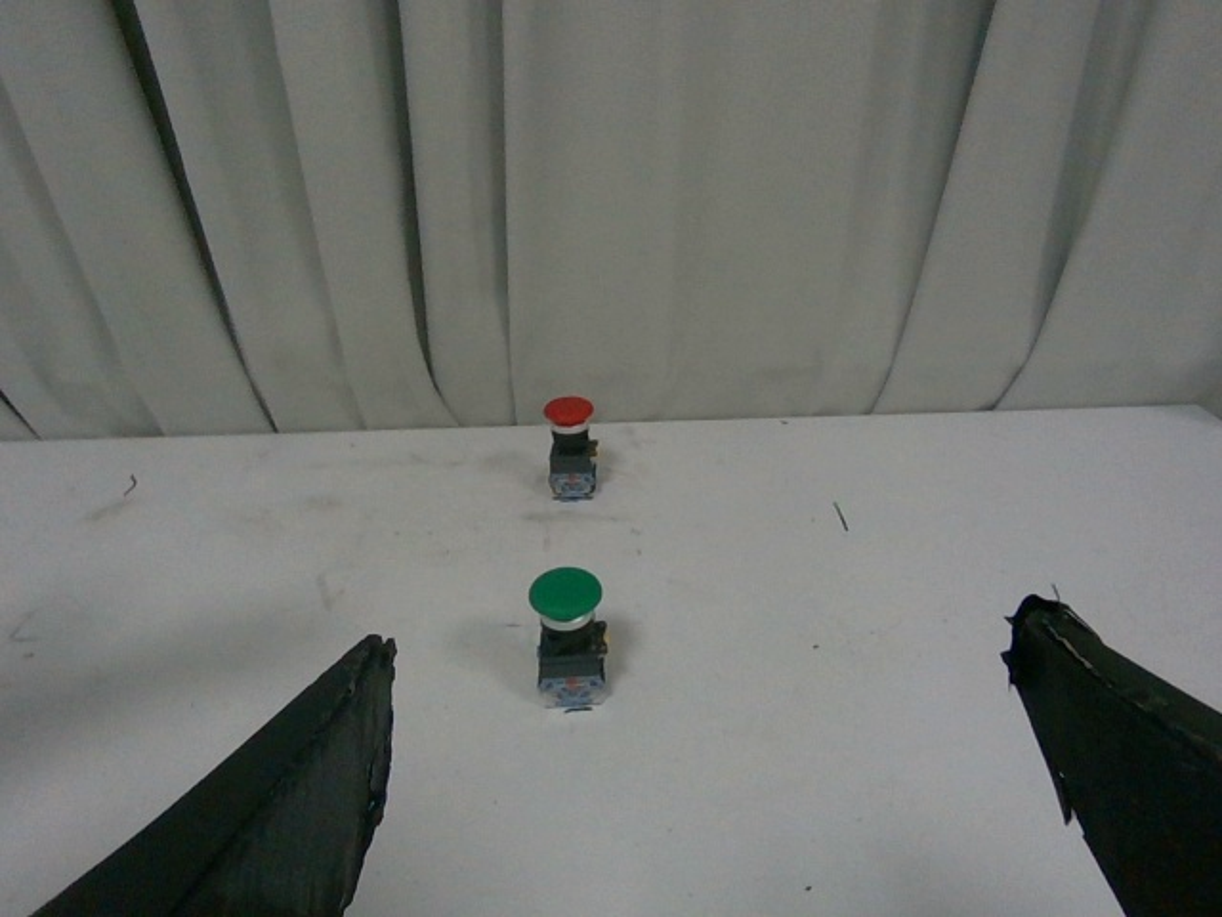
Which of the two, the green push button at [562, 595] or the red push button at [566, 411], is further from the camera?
red push button

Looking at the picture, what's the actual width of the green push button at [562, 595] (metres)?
0.036

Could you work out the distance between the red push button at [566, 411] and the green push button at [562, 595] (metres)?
0.210

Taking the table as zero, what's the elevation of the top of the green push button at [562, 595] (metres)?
0.076

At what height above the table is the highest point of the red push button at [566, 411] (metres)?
0.075

